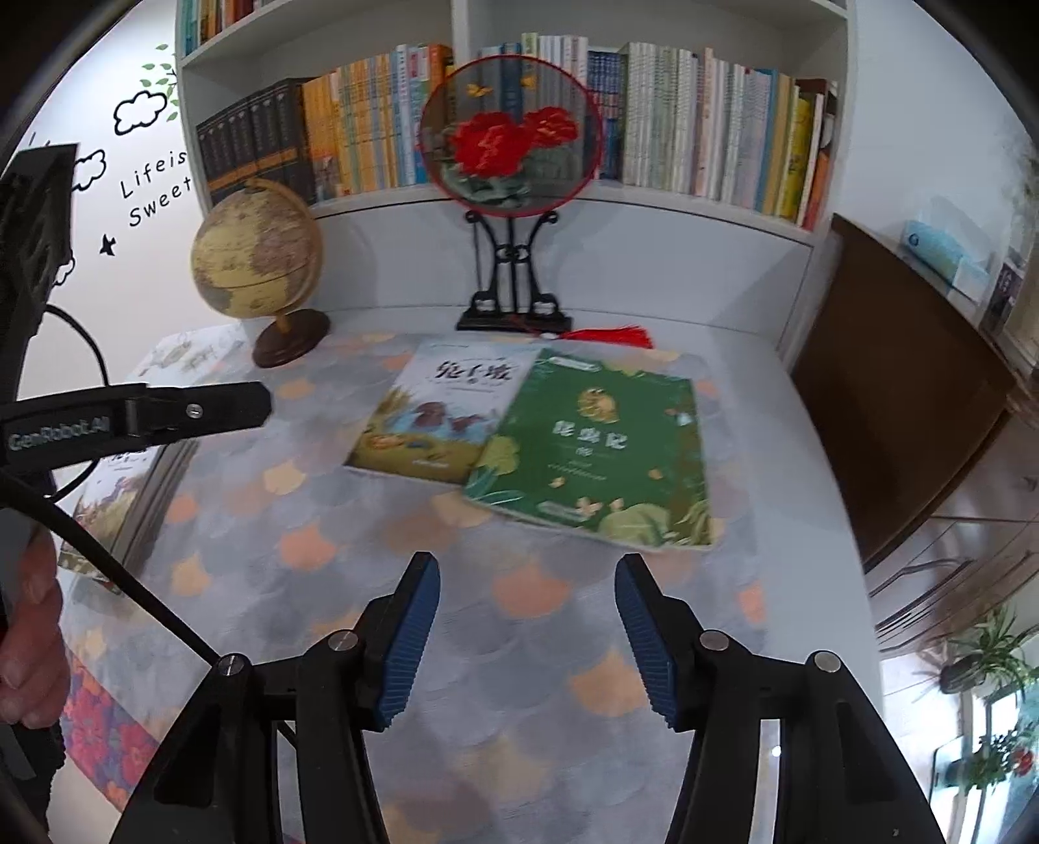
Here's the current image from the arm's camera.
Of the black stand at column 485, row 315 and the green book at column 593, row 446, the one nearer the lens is the green book.
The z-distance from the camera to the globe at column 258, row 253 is 13.6 inches.
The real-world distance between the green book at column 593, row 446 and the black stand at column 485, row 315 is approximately 10.6 inches.
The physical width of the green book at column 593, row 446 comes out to 7.6 inches.
